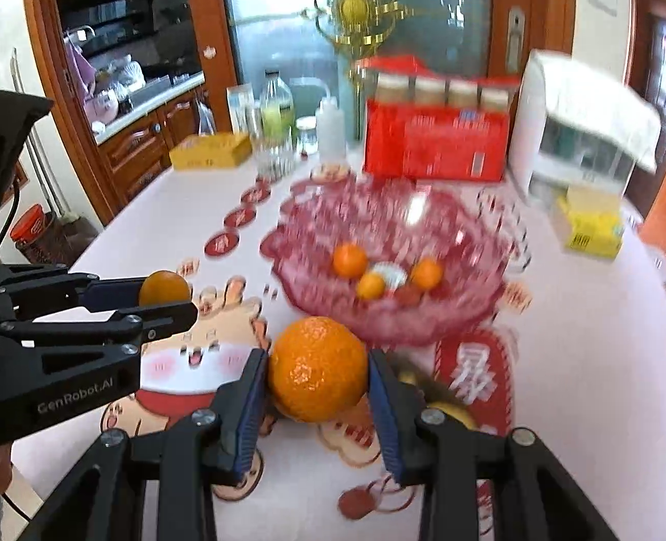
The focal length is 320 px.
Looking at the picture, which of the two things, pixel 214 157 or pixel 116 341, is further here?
pixel 214 157

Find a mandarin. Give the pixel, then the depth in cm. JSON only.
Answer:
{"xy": [317, 368], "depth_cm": 10.4}

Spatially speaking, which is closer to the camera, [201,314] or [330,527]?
[330,527]

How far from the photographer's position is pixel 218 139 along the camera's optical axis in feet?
2.163

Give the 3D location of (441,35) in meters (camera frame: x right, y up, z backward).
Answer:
(0.239, 0.504, -0.504)

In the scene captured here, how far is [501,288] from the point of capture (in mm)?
299

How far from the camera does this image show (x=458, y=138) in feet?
1.653

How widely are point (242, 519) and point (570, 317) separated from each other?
469mm

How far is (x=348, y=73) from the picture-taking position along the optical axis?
24.74 inches

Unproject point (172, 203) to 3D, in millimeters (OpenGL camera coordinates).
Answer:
(-325, 138, -567)

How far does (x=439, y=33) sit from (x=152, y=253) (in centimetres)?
72.0

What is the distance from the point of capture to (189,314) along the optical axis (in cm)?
15.8

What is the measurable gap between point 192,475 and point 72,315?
1.627 feet

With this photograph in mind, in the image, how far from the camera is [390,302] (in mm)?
377

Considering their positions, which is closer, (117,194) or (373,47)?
(373,47)

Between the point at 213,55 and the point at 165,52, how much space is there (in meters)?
1.774

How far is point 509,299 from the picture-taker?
376 millimetres

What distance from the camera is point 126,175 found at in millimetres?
1255
